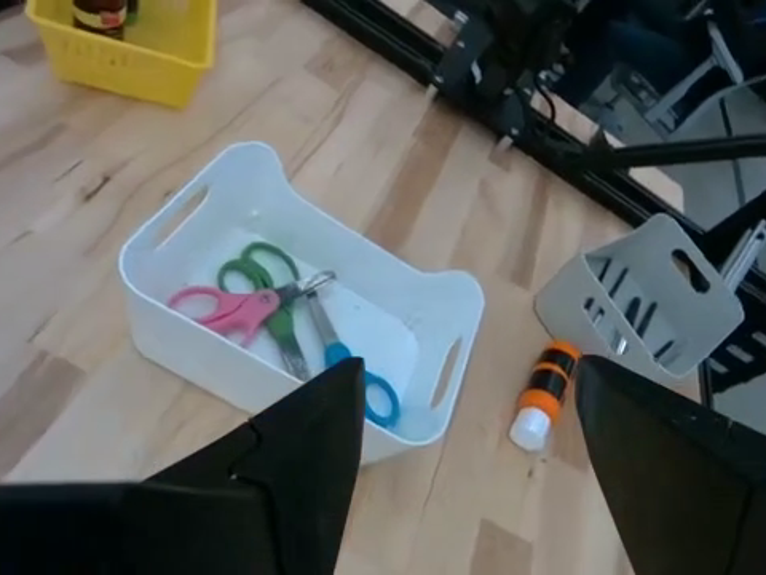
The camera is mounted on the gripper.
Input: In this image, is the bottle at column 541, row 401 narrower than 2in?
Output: Yep.
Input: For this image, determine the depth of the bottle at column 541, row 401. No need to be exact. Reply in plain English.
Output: Looking through the camera, the bottle at column 541, row 401 is about 41cm away.
